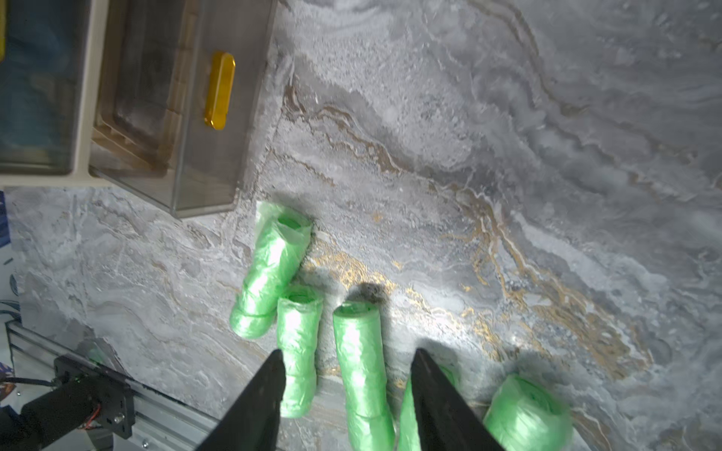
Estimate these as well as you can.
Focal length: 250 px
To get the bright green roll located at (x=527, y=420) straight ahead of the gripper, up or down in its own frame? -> down
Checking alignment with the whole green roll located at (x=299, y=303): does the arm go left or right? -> left
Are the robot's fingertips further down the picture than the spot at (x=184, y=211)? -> yes
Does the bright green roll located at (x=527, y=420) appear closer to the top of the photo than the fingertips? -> no
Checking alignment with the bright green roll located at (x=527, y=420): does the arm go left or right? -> right
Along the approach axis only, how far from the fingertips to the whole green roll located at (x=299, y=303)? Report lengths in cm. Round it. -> 9
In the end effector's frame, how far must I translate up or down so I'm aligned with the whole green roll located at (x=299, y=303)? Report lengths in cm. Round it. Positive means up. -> -6
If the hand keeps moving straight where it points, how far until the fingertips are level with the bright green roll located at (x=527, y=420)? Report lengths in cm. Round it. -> 2
